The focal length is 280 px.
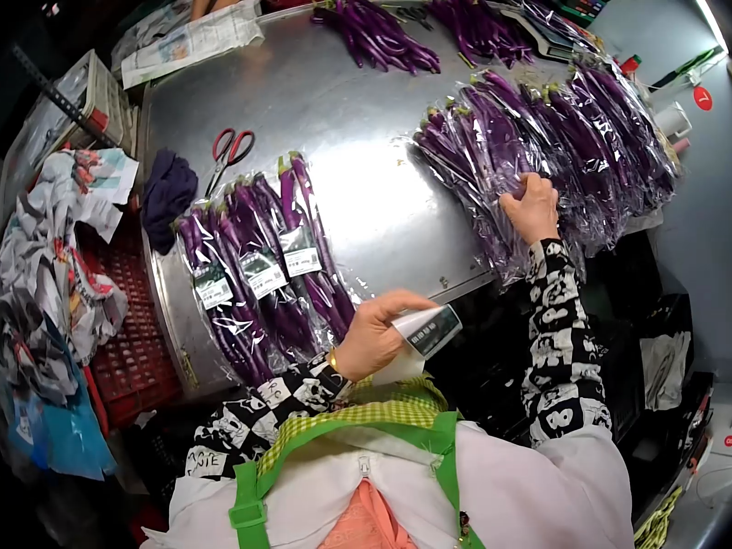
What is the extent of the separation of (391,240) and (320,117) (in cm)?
34.5

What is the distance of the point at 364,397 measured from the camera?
0.392 m

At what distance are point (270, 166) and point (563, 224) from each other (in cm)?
67.6

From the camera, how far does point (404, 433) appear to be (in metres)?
0.192

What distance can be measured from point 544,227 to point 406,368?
27.6 centimetres

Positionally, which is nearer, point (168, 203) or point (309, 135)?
point (168, 203)

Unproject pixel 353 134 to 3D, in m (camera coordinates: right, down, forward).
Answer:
(-0.031, -0.317, 0.584)

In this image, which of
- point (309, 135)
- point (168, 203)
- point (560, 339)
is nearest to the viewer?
point (560, 339)

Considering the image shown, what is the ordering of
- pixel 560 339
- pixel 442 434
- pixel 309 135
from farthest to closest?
pixel 309 135, pixel 560 339, pixel 442 434

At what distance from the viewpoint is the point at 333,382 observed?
0.973ft

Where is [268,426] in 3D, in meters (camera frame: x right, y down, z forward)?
(-0.114, 0.176, 0.278)

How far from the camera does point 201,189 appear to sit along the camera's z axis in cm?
53.8

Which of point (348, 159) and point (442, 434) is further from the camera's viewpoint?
point (348, 159)

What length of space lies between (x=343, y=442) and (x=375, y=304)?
0.483 feet

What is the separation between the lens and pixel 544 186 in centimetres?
35.3

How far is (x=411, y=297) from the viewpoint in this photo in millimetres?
303

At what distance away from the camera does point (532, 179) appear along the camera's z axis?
0.367 m

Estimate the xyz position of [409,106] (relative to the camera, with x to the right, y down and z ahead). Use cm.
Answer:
(10.7, -42.5, 61.4)

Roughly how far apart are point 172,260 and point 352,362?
0.491 m

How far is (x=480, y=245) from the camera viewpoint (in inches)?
22.61

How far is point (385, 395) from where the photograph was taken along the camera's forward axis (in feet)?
1.288

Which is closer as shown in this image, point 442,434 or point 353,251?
point 442,434

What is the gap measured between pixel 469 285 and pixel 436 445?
415 mm
